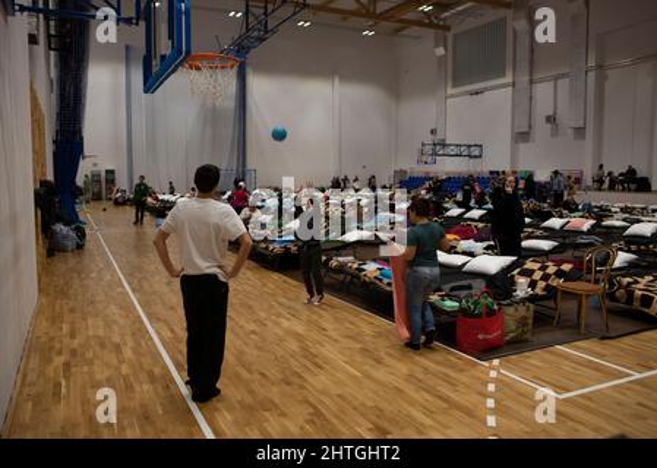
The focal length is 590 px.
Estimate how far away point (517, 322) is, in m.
5.211
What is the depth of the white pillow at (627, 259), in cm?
740.8
